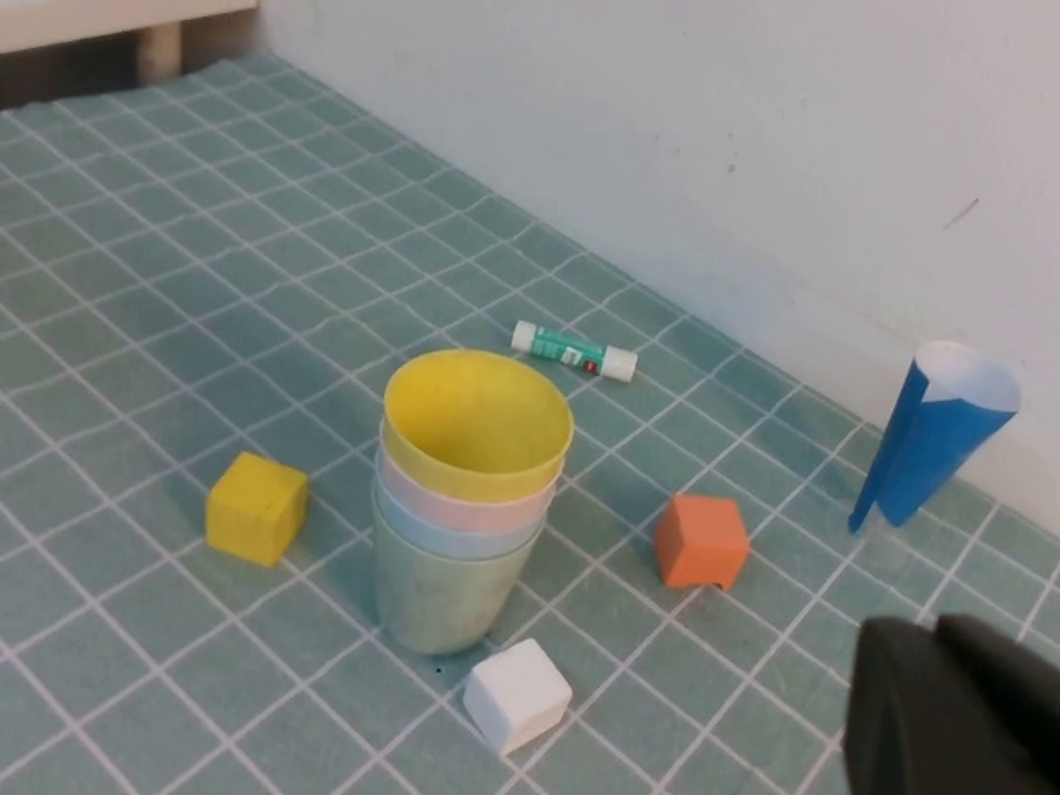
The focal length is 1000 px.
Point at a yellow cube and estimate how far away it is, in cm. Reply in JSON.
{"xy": [255, 505], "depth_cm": 48.8}
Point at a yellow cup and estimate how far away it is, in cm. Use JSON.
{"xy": [476, 426], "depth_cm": 44.0}
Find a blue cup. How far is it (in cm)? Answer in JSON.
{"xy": [958, 396], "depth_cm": 50.3}
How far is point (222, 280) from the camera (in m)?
0.649
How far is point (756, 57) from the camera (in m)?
0.591
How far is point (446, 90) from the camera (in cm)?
76.6
